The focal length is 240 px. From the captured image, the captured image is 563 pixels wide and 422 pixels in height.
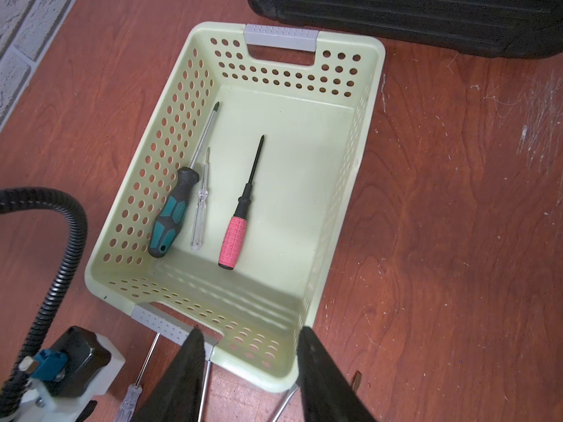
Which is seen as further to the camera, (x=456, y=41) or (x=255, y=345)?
(x=456, y=41)

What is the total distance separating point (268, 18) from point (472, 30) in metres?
0.252

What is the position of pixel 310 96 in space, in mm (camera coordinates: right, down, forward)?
(35, -136, 306)

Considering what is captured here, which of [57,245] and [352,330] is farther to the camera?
[57,245]

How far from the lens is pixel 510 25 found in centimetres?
25.8

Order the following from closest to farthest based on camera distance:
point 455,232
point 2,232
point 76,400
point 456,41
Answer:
point 76,400
point 455,232
point 456,41
point 2,232

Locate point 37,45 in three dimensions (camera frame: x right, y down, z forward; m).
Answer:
(-0.531, -0.337, 0.453)

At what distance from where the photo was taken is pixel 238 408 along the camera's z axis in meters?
0.241

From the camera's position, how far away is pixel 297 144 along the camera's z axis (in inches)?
11.80

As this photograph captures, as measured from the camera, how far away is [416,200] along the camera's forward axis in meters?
0.275

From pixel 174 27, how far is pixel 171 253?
357mm

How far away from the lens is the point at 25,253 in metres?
0.310

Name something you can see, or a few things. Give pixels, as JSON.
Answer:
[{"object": "small clear screwdriver", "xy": [200, 212]}]

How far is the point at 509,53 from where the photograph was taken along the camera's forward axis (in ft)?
0.938

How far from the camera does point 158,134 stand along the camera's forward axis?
0.253 m

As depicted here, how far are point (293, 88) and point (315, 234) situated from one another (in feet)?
0.567

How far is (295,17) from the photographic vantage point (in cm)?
32.6

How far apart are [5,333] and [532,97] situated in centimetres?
70.4
